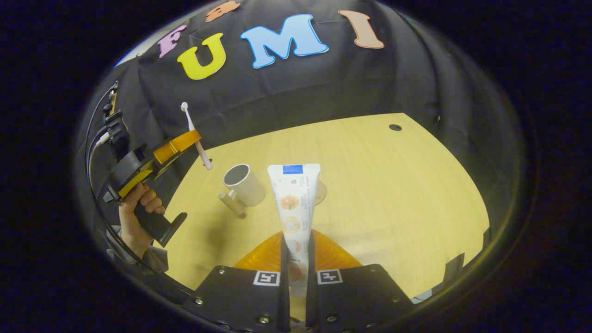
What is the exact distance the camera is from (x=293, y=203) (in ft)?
0.34

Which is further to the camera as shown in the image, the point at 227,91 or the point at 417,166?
the point at 227,91

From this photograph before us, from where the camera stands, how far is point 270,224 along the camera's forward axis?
328mm

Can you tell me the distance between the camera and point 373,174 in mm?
363

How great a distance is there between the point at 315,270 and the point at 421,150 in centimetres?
52.4

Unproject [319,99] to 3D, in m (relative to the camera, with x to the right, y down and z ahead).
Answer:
(0.108, -0.377, 0.621)

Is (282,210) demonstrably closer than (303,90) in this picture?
Yes

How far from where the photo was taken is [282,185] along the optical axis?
0.10 m

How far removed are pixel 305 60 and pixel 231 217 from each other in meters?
0.74

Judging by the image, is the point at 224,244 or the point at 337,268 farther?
the point at 224,244

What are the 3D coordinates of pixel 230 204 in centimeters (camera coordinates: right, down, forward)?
(-14.8, 8.6, 29.9)

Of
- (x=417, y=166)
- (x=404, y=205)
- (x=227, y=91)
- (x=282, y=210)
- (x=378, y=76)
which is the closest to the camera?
(x=282, y=210)

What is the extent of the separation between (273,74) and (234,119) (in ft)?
1.13

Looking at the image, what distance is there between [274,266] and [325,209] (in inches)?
10.36

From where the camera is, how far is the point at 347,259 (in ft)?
0.27

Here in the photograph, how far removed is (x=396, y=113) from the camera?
0.59m

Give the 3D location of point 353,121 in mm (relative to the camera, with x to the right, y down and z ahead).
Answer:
(254, -249, 605)

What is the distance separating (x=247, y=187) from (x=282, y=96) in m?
0.53

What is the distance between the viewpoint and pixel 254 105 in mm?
662

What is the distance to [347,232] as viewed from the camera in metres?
0.27

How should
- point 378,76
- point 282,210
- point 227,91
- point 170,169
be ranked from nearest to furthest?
point 282,210, point 378,76, point 227,91, point 170,169

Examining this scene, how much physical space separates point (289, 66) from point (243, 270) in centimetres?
74.8

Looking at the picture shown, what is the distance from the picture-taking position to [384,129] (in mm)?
505
